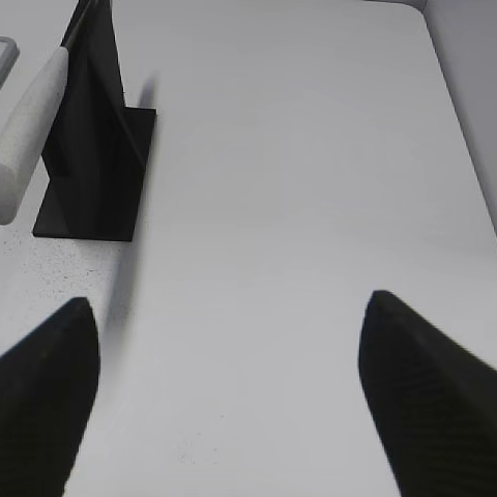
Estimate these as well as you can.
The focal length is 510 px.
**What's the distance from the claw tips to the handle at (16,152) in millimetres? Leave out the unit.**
189

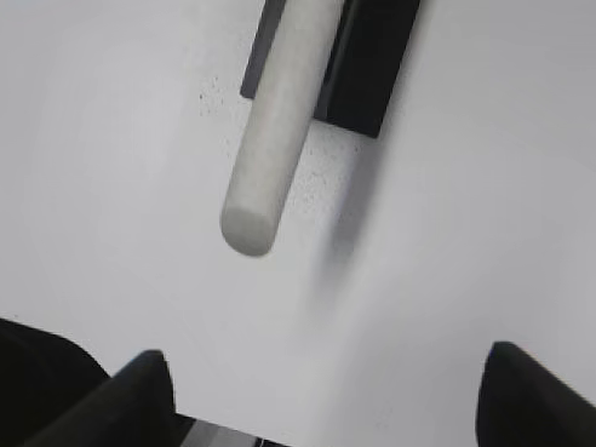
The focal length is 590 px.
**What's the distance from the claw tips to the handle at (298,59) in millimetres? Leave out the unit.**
110

